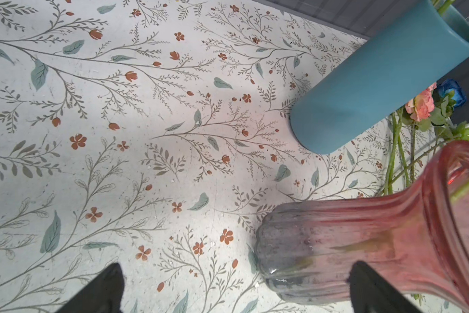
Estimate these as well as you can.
Can I get the width of the blue vase in millimetres? Format: JSON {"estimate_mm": 81}
How far is it from the coral-pink bloom @ 419,106 over to the blue vase @ 426,42 in millimetres? Format: JSON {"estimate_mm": 335}
I need to know which of the coral-pink bloom and the blue vase is farther from the camera. Format: JSON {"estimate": "coral-pink bloom"}
